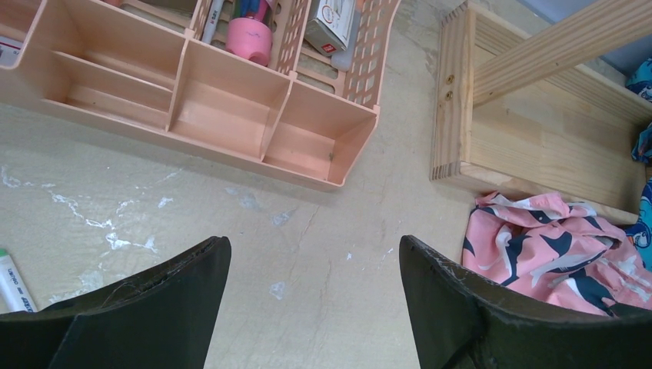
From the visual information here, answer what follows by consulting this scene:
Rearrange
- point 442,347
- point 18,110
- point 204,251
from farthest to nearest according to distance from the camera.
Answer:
point 18,110 > point 204,251 > point 442,347

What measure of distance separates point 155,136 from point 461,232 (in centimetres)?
36.8

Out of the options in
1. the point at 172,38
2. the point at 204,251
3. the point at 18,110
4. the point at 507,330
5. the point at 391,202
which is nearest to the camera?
the point at 507,330

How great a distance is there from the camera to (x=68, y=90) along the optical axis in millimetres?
258

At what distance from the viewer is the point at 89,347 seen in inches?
2.41

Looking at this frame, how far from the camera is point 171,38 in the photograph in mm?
234

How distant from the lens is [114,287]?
8.6 centimetres

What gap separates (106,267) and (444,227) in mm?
362

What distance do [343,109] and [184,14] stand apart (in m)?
0.185

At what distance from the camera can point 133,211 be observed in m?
0.280

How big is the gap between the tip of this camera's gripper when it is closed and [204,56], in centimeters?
18.2

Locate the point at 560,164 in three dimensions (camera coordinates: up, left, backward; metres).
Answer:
(0.037, -0.374, -0.533)

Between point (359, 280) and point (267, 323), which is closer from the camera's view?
point (267, 323)

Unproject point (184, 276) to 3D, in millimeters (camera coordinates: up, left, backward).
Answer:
(-27, 45, -100)

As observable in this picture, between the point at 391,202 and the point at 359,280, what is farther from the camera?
the point at 391,202

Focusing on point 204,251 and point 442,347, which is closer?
point 442,347

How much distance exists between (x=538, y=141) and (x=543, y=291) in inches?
9.48

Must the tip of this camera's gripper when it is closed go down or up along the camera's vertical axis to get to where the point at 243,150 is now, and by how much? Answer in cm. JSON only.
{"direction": "up", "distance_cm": 5.9}

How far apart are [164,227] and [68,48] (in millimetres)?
152

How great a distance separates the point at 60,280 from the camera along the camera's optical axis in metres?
0.254

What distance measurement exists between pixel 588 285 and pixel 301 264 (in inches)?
14.59

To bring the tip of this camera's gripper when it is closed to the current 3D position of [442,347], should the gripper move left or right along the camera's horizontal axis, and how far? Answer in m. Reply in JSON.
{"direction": "right", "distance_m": 0.040}

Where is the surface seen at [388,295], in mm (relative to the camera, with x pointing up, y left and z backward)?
(-122, -65, -374)

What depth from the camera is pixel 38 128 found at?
260 mm

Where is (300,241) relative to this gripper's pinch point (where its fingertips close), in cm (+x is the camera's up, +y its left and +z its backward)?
(-3.0, 2.4, -19.0)

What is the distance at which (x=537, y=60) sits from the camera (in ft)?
1.077

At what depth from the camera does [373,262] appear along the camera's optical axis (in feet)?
1.217
